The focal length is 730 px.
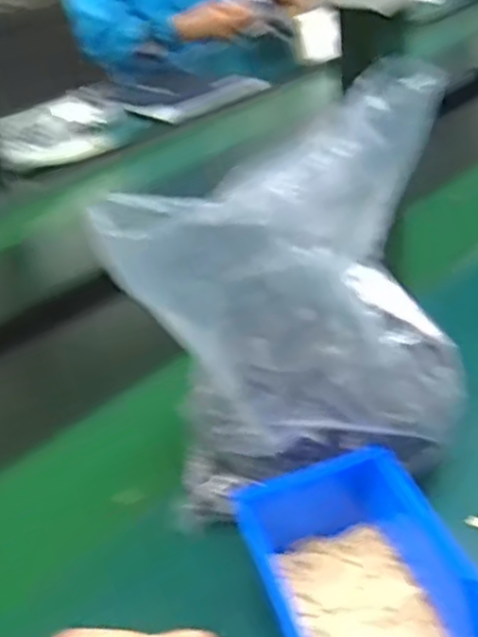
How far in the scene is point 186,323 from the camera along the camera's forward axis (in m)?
0.522

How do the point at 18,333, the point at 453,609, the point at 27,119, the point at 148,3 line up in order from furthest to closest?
the point at 148,3 → the point at 27,119 → the point at 18,333 → the point at 453,609

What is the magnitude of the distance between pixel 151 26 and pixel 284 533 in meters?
1.359

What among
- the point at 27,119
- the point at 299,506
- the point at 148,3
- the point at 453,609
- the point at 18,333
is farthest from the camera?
the point at 148,3

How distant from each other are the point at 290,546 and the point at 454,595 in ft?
0.385

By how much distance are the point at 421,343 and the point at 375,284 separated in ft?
0.181

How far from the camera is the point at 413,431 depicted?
18.24 inches

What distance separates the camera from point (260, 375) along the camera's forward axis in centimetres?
50.7

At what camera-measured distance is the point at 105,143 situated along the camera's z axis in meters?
1.305

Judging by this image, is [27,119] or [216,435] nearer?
[216,435]

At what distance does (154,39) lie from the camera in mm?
1615

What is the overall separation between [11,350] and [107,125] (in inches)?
22.19

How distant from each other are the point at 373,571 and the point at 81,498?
0.984 feet

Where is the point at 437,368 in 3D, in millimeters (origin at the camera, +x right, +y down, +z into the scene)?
(137, 35, 498)

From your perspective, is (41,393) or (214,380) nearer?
(214,380)

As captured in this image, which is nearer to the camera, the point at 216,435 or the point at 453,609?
the point at 453,609

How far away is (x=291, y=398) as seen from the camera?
0.497m

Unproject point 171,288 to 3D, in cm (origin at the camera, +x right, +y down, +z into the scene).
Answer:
(-4.7, -2.1, 52.2)

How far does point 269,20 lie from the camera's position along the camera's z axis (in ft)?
5.204

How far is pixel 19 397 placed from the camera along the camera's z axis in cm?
93.3

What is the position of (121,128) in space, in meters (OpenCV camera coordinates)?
(-0.207, -0.334, 1.325)

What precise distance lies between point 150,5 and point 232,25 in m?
0.175

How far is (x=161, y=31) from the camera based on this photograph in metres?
1.610
